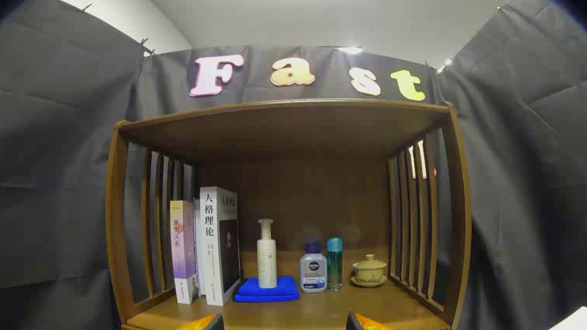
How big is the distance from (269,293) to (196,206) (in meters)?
0.260

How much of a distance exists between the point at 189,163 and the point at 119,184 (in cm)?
29.5

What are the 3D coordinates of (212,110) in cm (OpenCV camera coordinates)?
(-12.5, -10.2, 38.0)

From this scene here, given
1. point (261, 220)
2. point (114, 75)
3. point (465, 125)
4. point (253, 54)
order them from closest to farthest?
point (261, 220) < point (114, 75) < point (465, 125) < point (253, 54)

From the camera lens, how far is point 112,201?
1.099 feet

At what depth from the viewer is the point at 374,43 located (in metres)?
1.667

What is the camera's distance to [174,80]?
3.972 ft

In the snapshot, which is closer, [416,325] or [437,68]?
[416,325]

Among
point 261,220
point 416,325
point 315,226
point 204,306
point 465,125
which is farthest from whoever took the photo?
point 465,125

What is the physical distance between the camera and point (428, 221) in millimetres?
408

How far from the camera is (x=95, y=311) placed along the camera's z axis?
0.536 m

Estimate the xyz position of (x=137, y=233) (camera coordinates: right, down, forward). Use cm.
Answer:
(-60.8, 27.2, 82.1)

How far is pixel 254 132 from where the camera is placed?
47.2 cm

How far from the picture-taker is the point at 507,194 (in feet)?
2.714

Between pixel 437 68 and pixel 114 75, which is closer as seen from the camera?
pixel 114 75

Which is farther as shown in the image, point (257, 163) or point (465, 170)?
point (257, 163)

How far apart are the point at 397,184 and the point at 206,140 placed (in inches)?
18.60

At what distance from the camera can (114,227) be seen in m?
0.326

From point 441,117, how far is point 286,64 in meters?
1.166

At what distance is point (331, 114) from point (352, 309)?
1.293 ft

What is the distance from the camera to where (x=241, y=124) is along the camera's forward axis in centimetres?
43.0

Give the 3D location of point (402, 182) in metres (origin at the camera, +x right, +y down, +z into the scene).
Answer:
(0.256, 0.038, 0.561)

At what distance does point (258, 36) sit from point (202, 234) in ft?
6.157
